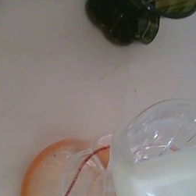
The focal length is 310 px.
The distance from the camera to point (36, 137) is 289 millimeters.
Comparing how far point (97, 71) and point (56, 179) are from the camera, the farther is point (97, 71).
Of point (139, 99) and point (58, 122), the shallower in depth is point (58, 122).
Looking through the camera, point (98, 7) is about 348 millimeters away.
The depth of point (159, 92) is 374 millimeters.
